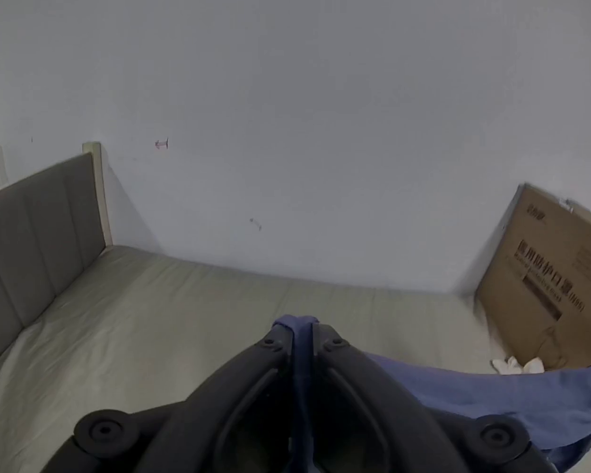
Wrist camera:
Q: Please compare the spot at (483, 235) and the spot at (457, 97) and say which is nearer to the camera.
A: The spot at (457, 97)
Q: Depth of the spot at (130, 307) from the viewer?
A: 655 millimeters
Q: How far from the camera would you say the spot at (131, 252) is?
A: 873 millimeters
